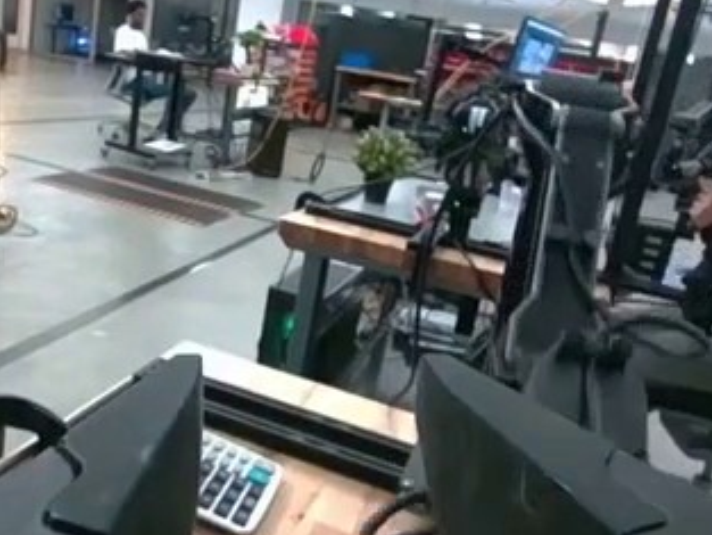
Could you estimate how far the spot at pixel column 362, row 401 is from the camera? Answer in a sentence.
Seen from the camera, the spot at pixel column 362, row 401 lies at a depth of 92 cm.
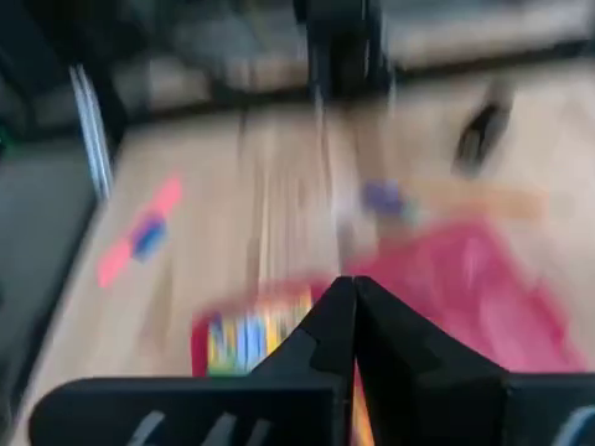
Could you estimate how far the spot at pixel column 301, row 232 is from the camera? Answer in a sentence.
Seen from the camera, the spot at pixel column 301, row 232 lies at a depth of 46 cm.
